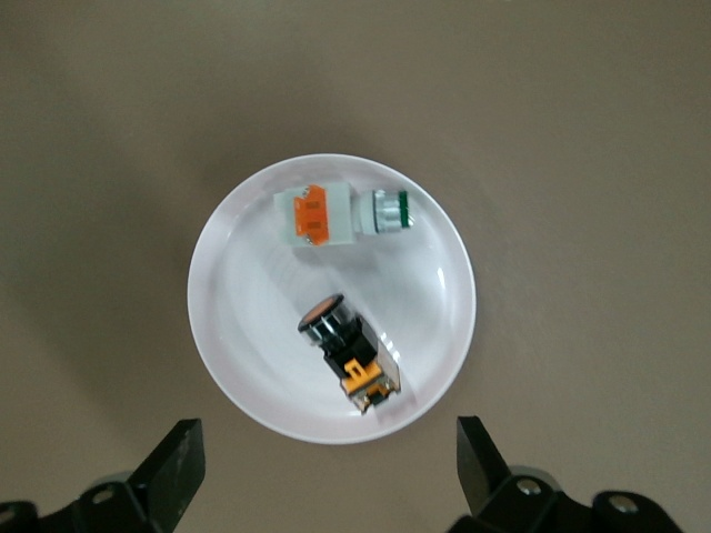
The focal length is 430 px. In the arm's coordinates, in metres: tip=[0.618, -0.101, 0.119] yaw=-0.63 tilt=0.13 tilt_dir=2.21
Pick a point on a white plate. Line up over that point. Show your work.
White plate: at (408, 280)
Where the gripper would land: (357, 358)
Gap right in the picture ≈ 0.030 m
Gap up in the picture ≈ 0.043 m
Picture right, in the arm's axes = (cos(yaw), sin(yaw)) = (cos(-0.63), sin(-0.63)) = (0.808, -0.589)
Picture up, in the arm's axes = (-sin(yaw), cos(yaw)) = (0.589, 0.808)
Move = gap right × picture right + gap up × picture up = 0.030 × (0.808, -0.589) + 0.043 × (0.589, 0.808) = (0.050, 0.017) m
Goal = tip + move = (0.618, -0.101) + (0.050, 0.017) = (0.668, -0.084) m
Distance to move = √(0.050² + 0.017²) = 0.053 m
Lined up before moving (within 0.02 m)? 0.053 ≥ 0.02, so no
